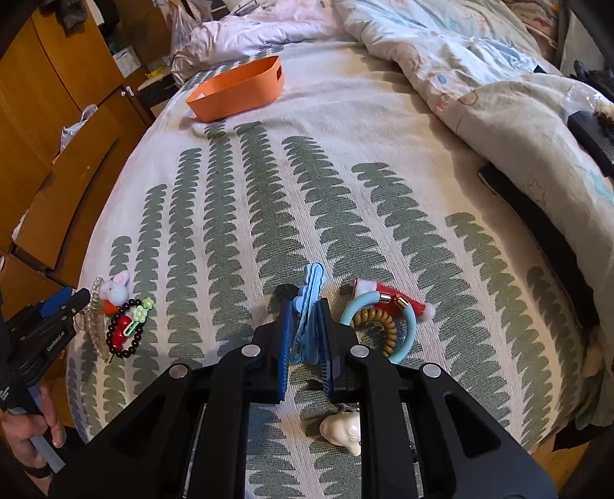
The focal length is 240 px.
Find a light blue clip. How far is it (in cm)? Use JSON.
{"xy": [306, 340], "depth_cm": 11.6}
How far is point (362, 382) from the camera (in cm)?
6.6
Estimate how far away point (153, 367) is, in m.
0.196
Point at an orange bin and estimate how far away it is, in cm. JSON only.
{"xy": [254, 83], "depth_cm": 34.1}
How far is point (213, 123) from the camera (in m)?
0.402
